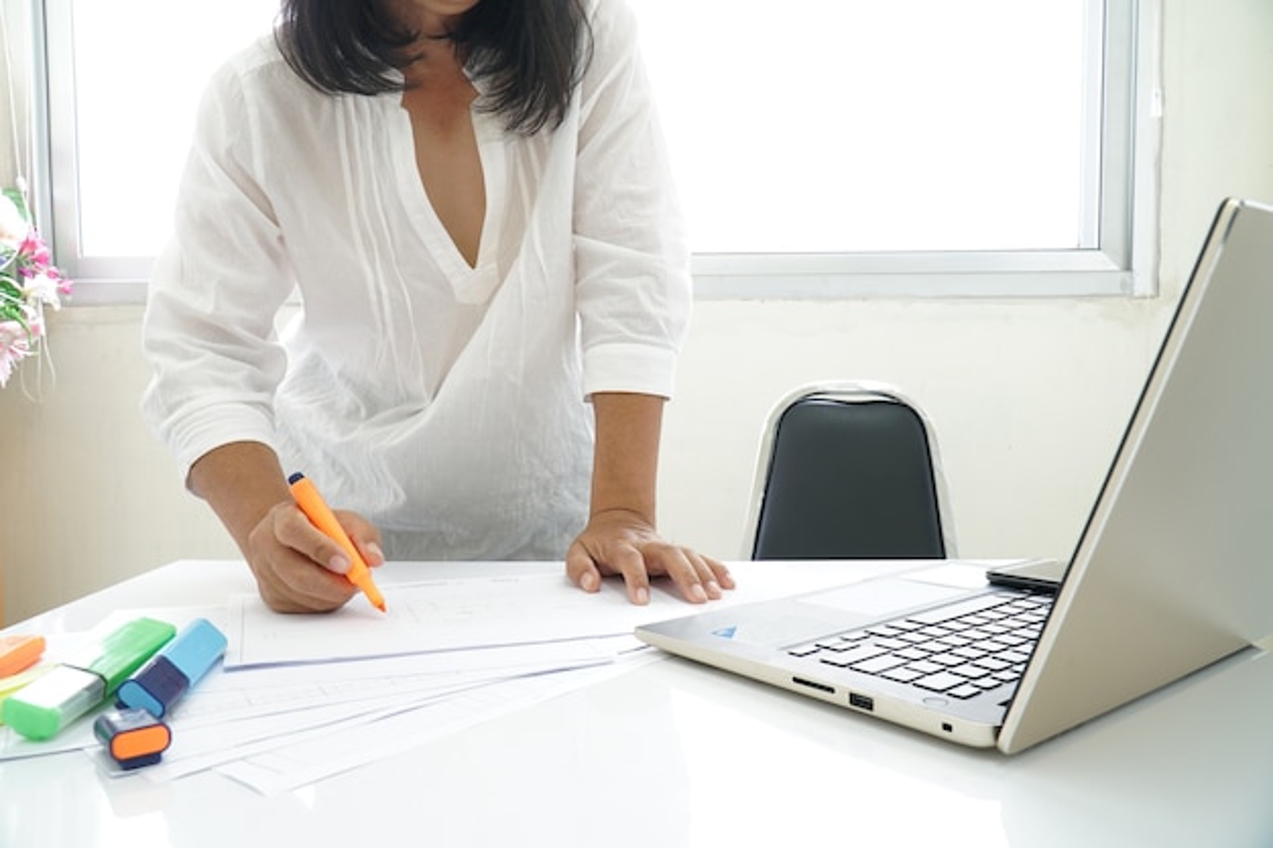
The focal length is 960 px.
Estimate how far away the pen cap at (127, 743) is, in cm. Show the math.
Edge pixels: (94, 733), (172, 733)
Real size ≈ 3.4 cm
Apparent size = 172 - 94 = 78 px
Depth = focal length × real size / apparent size = 960 × 3.4 / 78 = 41.8 cm
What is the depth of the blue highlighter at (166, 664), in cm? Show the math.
Edge pixels: (121, 709), (209, 620)
Real size ≈ 6.5 cm
Apparent size = √((209 - 121)² + (709 - 620)²) = 125 px
Depth = focal length × real size / apparent size = 960 × 6.5 / 125 = 49.9 cm
